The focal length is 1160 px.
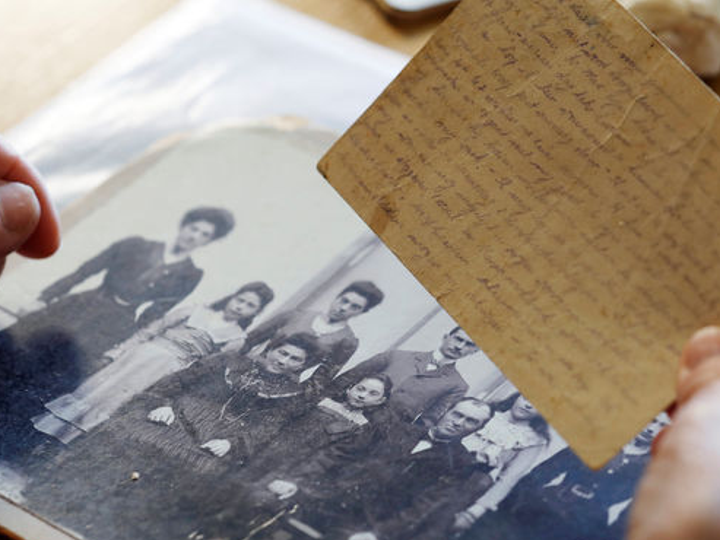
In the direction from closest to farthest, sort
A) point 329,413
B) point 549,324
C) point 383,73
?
point 549,324, point 329,413, point 383,73

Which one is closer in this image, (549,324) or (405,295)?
(549,324)

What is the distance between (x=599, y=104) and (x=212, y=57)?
40 centimetres

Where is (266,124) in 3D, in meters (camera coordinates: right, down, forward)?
(-0.06, -0.09, 0.74)

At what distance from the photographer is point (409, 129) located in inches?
19.1

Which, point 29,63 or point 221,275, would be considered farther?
point 29,63

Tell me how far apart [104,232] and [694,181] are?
14.3 inches

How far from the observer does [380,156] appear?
49cm

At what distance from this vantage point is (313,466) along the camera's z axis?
0.53 m

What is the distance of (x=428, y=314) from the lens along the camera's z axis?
0.61 m

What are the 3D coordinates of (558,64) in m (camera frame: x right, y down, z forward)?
(0.08, -0.08, 0.47)

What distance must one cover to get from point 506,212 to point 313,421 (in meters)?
0.15

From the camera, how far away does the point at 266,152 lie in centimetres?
72

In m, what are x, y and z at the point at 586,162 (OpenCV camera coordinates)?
(0.09, -0.04, 0.46)

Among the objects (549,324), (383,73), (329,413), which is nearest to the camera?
(549,324)

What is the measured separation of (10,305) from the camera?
2.09ft

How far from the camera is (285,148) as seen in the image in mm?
721

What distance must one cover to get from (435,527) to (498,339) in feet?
0.32

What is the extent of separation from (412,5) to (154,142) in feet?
0.71

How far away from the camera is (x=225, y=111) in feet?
2.46

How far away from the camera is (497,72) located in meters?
0.48

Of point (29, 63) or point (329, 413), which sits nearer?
point (329, 413)

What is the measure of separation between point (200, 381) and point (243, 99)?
24 cm
